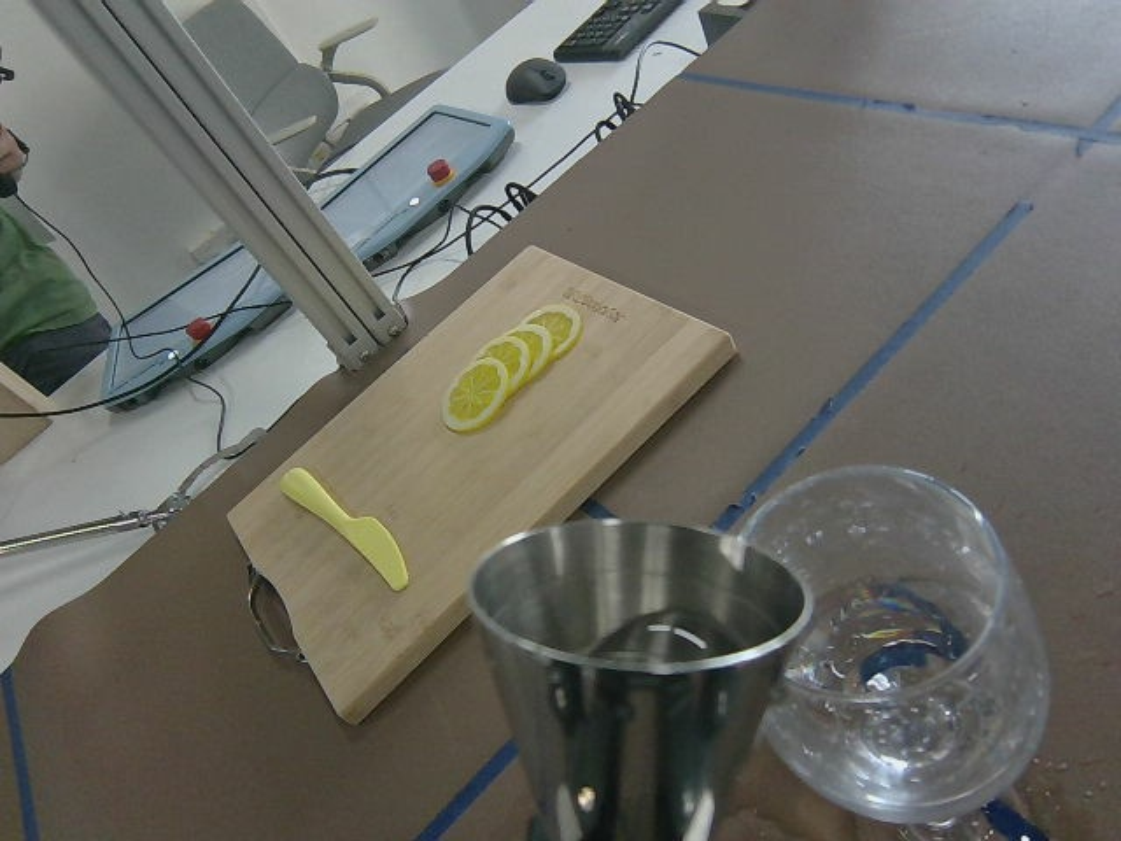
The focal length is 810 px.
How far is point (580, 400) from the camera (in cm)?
53.8
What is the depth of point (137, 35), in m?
0.515
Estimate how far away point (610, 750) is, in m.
0.173
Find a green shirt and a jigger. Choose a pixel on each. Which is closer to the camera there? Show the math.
Green shirt: pixel (44, 296), depth ≈ 138.7 cm
Jigger: pixel (636, 673), depth ≈ 16.3 cm
Comparison: 16.3 < 138.7
Closer: jigger
